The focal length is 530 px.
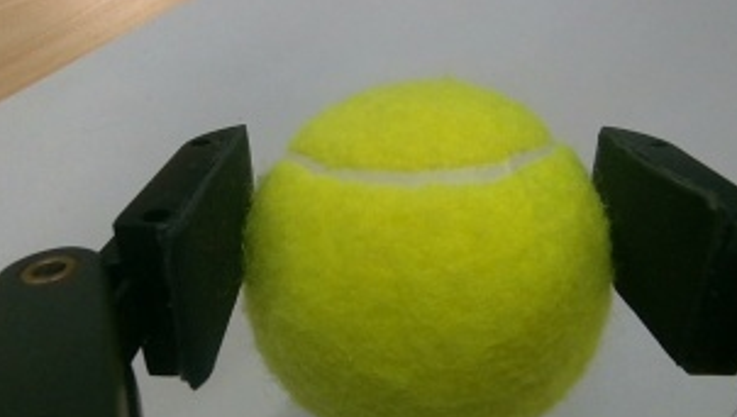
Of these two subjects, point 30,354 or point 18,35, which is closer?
point 30,354

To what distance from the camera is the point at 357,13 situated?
26.6 centimetres

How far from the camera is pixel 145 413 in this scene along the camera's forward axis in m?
0.186

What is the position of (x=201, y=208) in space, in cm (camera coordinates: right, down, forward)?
(-2.5, 0.0, 8.0)

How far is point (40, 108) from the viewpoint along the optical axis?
0.784 feet

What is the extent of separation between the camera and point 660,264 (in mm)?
84

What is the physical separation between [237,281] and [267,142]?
146mm

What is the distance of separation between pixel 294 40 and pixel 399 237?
0.212 m

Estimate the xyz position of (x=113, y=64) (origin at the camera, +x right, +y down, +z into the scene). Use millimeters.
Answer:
(-118, -67, 249)

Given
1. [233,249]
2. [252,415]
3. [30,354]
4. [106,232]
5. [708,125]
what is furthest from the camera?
[708,125]

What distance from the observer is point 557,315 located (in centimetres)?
7.2

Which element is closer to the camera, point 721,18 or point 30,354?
point 30,354

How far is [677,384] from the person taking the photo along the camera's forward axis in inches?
7.71

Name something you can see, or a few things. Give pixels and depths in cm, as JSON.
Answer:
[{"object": "fuzzy yellow tennis ball", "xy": [425, 267], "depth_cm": 6.7}]

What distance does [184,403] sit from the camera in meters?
0.188

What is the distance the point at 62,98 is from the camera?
0.241 m

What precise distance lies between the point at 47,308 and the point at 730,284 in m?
0.092
